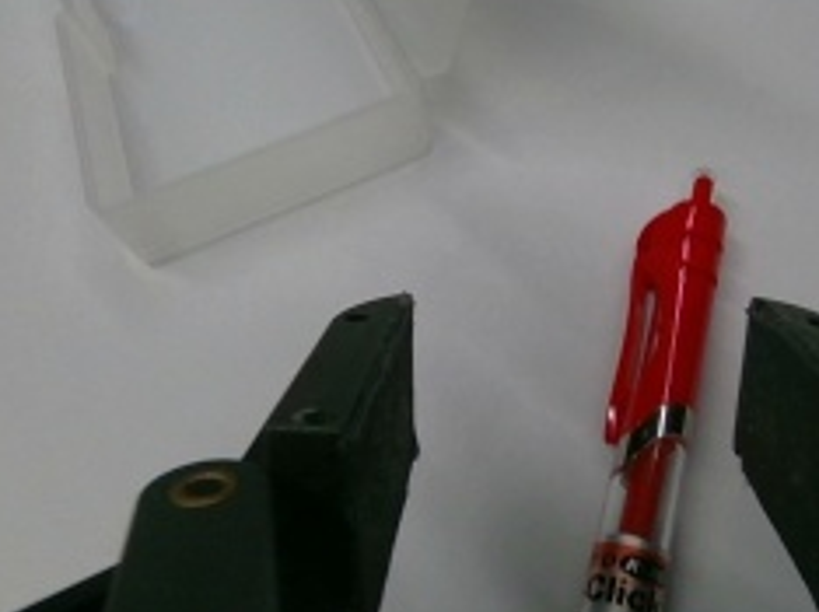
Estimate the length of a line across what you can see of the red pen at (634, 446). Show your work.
Physical span ≈ 1.3 cm
Opposite edges: (605, 441), (681, 454)
Span in pixels = √((681 − 605)² + (454 − 441)²) = 77 px
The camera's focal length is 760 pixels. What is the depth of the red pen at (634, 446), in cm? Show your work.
Distance from the camera = focal length × physical span / span in pixels = 760 × 1.3 / 77 = 12.8 cm
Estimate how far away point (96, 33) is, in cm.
21.4
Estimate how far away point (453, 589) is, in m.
0.123
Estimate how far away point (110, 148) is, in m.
0.187
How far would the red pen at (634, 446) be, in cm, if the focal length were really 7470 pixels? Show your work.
Distance from the camera = focal length × physical span / span in pixels = 7470 × 1.3 / 77 = 126.1 cm
